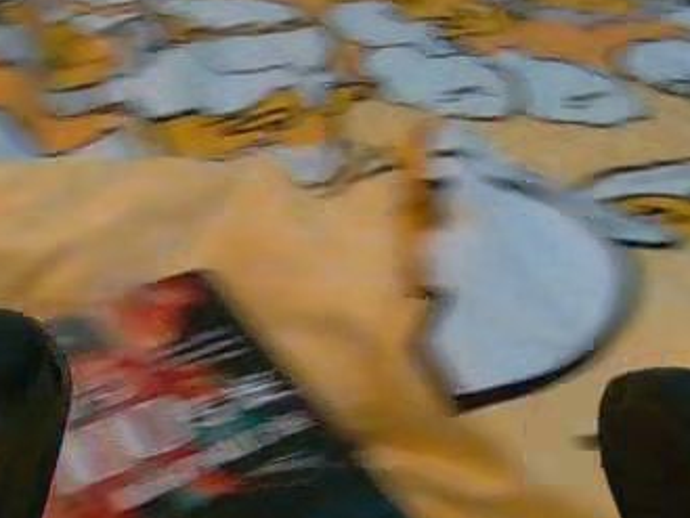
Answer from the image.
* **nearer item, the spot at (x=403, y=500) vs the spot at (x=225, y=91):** the spot at (x=403, y=500)
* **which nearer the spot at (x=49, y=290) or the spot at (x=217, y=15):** the spot at (x=49, y=290)
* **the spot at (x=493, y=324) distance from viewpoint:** 28.0 centimeters
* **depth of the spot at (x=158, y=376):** 27.8 centimeters
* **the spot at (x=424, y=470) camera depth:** 26.1 centimeters
